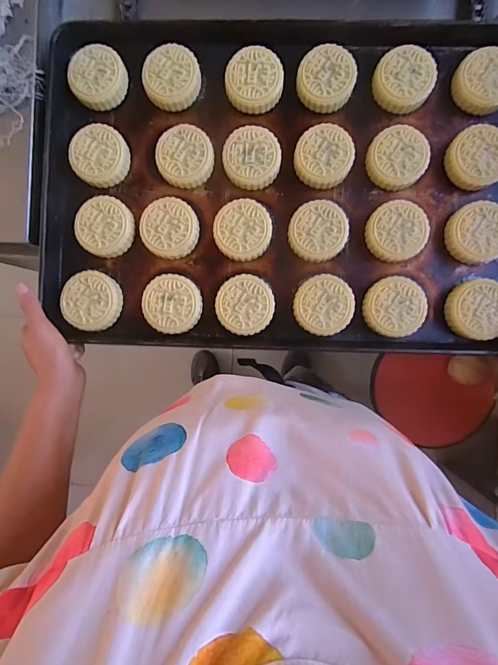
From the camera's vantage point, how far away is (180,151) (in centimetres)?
46.6

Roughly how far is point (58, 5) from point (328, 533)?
0.704 m

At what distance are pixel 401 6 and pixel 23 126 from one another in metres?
0.514

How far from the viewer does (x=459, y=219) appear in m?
0.453

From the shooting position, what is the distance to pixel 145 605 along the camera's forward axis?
0.588ft

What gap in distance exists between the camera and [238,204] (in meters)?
0.461

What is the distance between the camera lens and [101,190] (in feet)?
1.590

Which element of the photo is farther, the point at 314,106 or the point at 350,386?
the point at 350,386

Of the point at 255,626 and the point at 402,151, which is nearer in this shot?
the point at 255,626

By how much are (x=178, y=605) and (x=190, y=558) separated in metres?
0.023

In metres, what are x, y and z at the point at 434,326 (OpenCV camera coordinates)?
(0.231, -0.007, 0.474)

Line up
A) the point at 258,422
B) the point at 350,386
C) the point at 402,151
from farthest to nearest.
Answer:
1. the point at 350,386
2. the point at 402,151
3. the point at 258,422

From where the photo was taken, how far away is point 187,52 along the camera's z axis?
46.7 centimetres

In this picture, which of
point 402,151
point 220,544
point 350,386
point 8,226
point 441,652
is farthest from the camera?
point 350,386

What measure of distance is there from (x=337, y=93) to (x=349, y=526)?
1.548 feet

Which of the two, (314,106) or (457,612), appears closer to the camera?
(457,612)

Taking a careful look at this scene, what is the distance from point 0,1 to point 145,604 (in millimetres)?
638

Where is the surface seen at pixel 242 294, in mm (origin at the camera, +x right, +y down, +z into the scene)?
(-8, -45, 455)

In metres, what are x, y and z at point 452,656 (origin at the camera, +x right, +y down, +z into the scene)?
(0.090, 0.143, 0.168)

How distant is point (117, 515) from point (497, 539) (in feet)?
0.816

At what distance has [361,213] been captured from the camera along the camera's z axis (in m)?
0.476

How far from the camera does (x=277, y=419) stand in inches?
11.74

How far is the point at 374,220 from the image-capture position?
0.460m
